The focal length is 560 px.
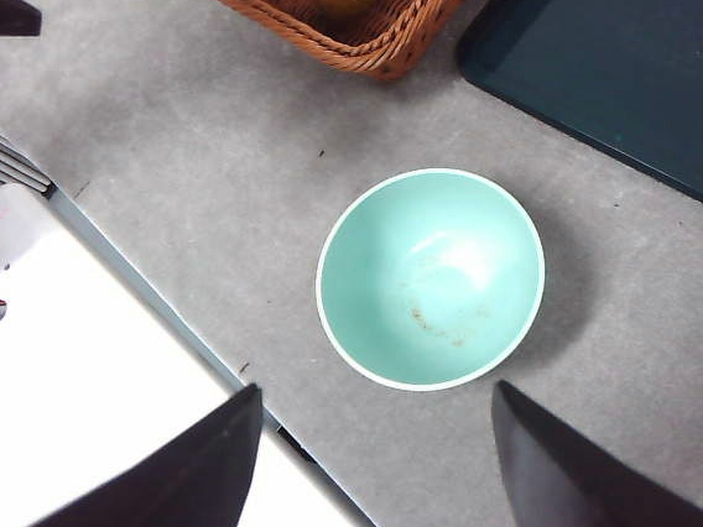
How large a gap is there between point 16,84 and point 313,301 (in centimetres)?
39.6

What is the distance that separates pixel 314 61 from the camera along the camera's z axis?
0.433 metres

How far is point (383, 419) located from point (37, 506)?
245 millimetres

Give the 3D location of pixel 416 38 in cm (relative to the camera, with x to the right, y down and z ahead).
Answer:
(4.2, -14.5, 36.0)

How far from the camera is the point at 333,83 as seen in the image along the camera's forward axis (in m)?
0.420

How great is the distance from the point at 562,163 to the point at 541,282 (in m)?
0.110

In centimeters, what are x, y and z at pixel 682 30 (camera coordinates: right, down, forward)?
(20.2, -14.2, 33.4)

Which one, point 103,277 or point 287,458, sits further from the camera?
point 103,277

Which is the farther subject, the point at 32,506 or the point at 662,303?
the point at 32,506

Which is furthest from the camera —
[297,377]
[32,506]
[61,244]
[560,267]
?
[61,244]

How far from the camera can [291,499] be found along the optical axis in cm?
32.8

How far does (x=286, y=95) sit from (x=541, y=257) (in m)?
0.250

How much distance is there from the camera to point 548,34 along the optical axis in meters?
0.366

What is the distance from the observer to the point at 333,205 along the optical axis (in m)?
0.386

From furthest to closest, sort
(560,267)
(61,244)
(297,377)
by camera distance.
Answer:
(61,244)
(297,377)
(560,267)

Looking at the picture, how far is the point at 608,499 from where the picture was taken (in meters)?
0.074

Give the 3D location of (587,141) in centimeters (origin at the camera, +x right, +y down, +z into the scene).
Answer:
(14.3, -7.4, 33.5)

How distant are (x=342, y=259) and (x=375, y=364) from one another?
0.065m

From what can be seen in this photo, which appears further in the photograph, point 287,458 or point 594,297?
point 287,458

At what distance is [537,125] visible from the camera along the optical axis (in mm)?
352

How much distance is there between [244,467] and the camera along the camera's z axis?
109 mm

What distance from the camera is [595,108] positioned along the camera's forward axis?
0.337m

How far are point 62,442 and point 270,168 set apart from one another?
0.238 metres
